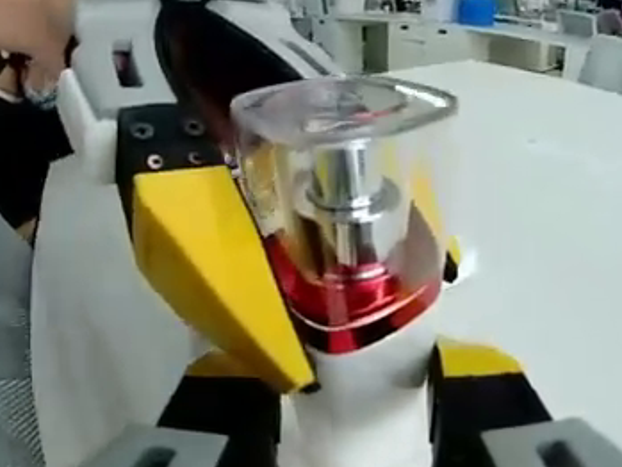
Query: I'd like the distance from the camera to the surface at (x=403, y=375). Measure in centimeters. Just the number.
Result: 9.5
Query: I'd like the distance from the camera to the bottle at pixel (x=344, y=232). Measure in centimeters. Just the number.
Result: 7.3
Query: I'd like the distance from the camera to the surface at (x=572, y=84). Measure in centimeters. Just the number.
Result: 73.8
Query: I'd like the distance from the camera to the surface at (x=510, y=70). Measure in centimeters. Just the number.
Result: 88.0
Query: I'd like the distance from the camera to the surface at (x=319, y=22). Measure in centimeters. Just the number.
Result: 344.0
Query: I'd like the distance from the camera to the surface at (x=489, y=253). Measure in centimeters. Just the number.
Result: 27.2
